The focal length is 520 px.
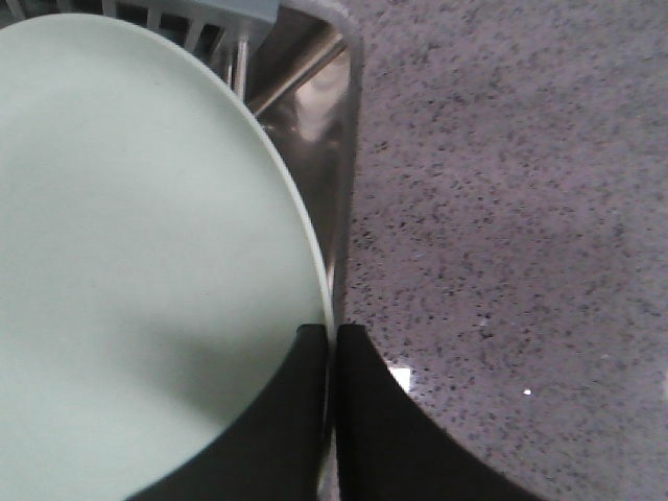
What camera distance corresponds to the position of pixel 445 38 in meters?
0.23

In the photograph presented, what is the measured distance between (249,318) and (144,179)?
49mm

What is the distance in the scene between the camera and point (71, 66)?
14.6cm

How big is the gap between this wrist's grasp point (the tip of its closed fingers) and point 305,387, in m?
0.03

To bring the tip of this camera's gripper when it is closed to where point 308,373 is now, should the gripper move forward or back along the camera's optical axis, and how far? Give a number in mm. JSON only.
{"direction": "back", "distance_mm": 28}

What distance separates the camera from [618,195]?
0.27 meters

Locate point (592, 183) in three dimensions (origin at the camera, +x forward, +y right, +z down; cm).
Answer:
(26.2, 13.0, -2.5)

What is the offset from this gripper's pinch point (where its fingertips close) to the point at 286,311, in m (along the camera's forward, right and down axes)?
(0.007, -0.011, -0.011)

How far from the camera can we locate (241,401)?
14.0 centimetres

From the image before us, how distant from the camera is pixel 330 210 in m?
0.22

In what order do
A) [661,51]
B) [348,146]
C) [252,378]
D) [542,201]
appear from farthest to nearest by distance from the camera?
[661,51], [542,201], [348,146], [252,378]

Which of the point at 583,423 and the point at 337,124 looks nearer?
the point at 337,124

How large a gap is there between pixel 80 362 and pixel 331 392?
8.4 centimetres

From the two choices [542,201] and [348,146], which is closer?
[348,146]

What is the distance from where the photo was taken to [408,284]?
0.22 meters

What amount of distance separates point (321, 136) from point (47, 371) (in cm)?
13.8

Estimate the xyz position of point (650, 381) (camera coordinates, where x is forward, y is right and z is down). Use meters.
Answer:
(0.272, 0.165, 0.077)

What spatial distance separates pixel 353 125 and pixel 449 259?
72 mm

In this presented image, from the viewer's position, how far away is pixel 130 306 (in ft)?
0.48

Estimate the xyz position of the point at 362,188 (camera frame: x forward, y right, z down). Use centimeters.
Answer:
(21.6, 1.3, -1.9)

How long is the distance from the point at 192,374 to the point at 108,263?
4.0 cm

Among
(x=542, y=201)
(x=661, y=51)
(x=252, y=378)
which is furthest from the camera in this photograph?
(x=661, y=51)

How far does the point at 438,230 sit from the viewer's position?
0.750ft

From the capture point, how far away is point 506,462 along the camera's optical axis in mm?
239

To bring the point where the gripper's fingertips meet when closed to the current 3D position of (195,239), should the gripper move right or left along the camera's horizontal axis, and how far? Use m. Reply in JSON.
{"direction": "left", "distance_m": 0.037}

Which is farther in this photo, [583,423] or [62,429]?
[583,423]

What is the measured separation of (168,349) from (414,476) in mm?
100
